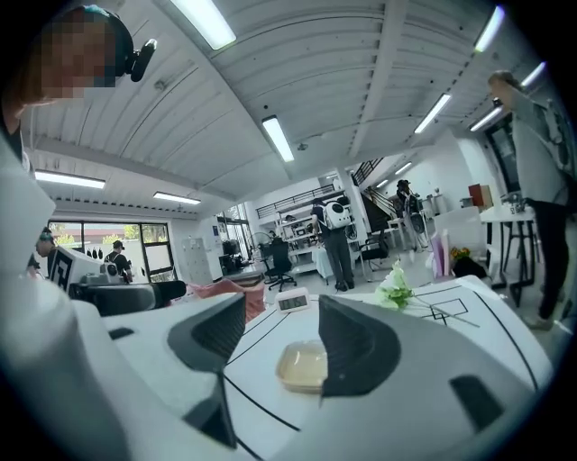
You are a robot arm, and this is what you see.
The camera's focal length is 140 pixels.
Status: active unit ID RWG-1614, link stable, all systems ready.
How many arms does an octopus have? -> Eight arms
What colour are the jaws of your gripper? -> The gripper's jaws are dark grey to black.
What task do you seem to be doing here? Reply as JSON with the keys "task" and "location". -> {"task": "reaching for or handling a small shallow container with the gripper", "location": "tabletop"}
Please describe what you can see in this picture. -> A gripper with its jaws open is over a white table marked with black lines, in a bright indoor workspace with several people, shelves and ceiling lights.
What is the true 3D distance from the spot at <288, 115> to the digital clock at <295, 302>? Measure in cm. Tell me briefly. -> Straight-line distance, the spot at <288, 115> to the digital clock at <295, 302>: 241 centimetres.
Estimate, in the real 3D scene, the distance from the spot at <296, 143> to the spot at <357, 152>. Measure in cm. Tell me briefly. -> Going straight from the spot at <296, 143> to the spot at <357, 152> covers 176 centimetres.
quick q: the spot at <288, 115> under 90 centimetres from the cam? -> no
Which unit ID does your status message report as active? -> The active unit ID is RWG-1614.
